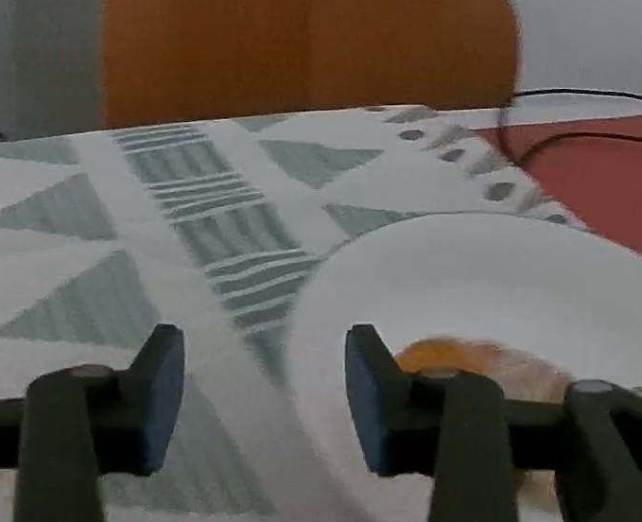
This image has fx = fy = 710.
[INFO] the surface at (479, 420)/the surface at (246, 515) farther from lens: The surface at (246, 515).
[INFO] farther target (the surface at (203, 464), the surface at (389, 52)): The surface at (389, 52).
[INFO] the surface at (322, 125) distance from lens: 48cm.
[INFO] depth reading for the surface at (286, 74): 72cm.
[INFO] the surface at (20, 330) depth estimate: 28cm.
[INFO] Distance (the surface at (20, 330), the surface at (479, 420)): 24cm.
[INFO] 3D distance between the surface at (203, 464) and the surface at (389, 52): 61cm.
